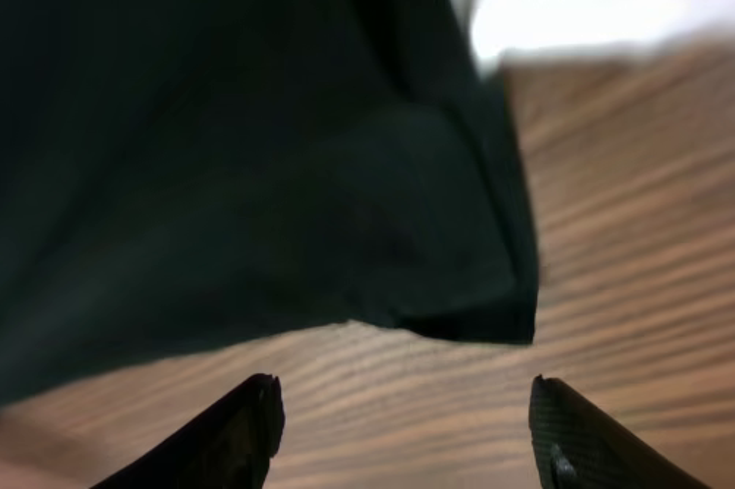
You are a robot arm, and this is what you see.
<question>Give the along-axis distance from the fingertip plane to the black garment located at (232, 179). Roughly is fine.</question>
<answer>7 cm</answer>
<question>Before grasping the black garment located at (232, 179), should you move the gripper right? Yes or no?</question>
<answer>no</answer>
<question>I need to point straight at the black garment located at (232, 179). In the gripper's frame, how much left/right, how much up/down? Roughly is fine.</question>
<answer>5 cm to the left; 2 cm up</answer>
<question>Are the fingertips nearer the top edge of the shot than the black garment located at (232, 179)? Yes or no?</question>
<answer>no</answer>
